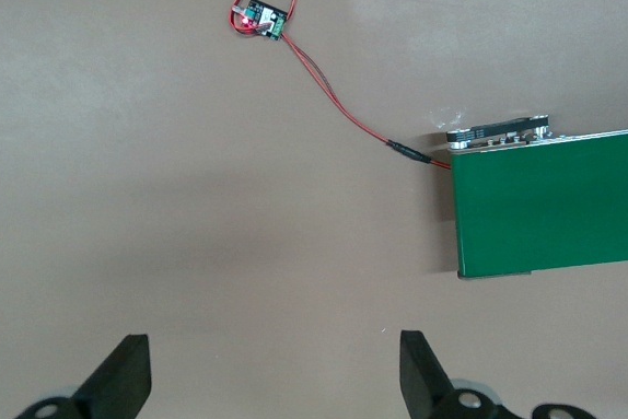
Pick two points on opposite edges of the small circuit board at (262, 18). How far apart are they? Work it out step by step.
Real span ≈ 5.2 cm
Edge pixels: (243, 10), (282, 27)
Span in pixels = √((282 - 243)² + (27 - 10)²) = 43 px
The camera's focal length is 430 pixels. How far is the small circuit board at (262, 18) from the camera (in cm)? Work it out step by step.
Depth = focal length × real span / span in pixels = 430 × 5.2 / 43 = 52.0 cm
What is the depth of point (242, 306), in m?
0.608
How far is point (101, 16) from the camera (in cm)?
53.7
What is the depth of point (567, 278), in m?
0.565
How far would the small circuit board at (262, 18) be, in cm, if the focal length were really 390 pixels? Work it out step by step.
Depth = focal length × real span / span in pixels = 390 × 5.2 / 43 = 47.2 cm
